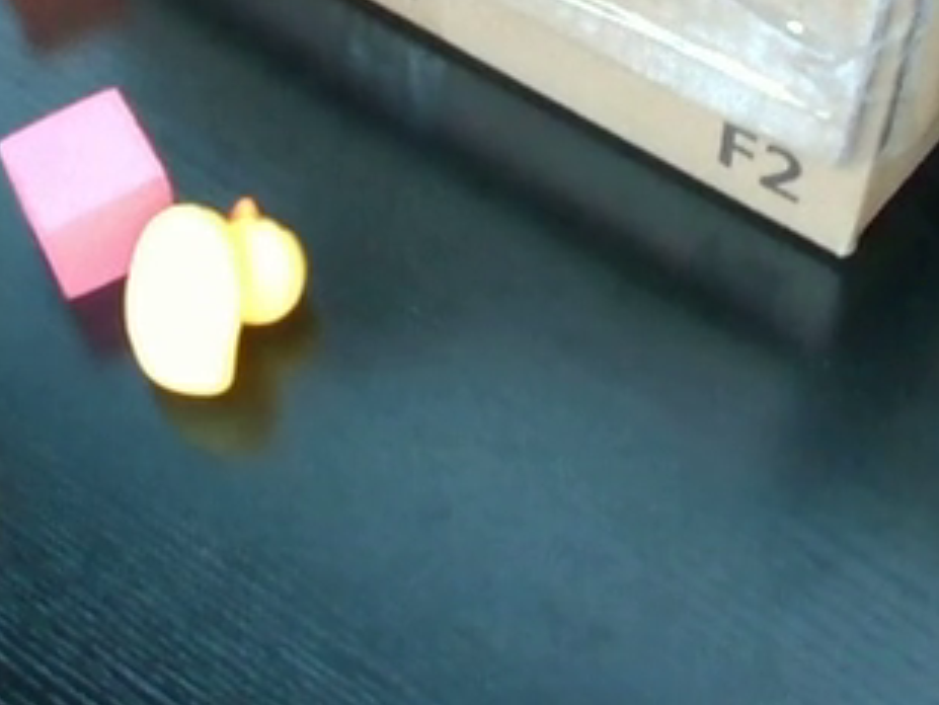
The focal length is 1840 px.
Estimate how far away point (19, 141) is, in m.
0.51
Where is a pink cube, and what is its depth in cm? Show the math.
Pixel: (86, 174)
Opposite edges: (29, 224), (157, 160)
Size in the image = √((157 - 29)² + (224 - 160)²) = 143 px
Actual size ≈ 3.9 cm
Distance from the camera = focal length · actual size / size in the image = 1840 · 3.9 / 143 = 50.2 cm
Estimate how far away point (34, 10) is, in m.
0.58
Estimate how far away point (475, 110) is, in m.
0.53
